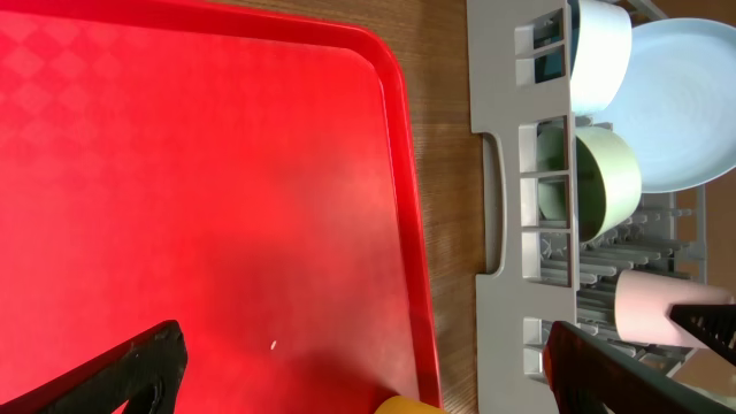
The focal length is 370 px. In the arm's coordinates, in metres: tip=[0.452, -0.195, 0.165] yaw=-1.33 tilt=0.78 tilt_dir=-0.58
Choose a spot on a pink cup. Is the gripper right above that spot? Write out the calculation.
Pink cup: at (648, 292)
Going straight down, the gripper lands at: (204, 269)
Error right in the picture ≈ 0.399 m
Error up in the picture ≈ -0.037 m
Picture right, in the arm's axes = (cos(yaw), sin(yaw)) = (cos(-1.33), sin(-1.33)) = (0.238, -0.971)
Picture up, in the arm's axes = (-sin(yaw), cos(yaw)) = (0.971, 0.238)
Move = error right × picture right + error up × picture up = 0.399 × (0.238, -0.971) + (-0.037) × (0.971, 0.238) = (0.059, -0.396) m
New position = tip + move = (0.452, -0.195) + (0.059, -0.396) = (0.511, -0.591) m
Distance to move = √(0.059² + (-0.396)²) = 0.400 m
Lined up (within 0.02 m)? 0.400 ≥ 0.02, so no
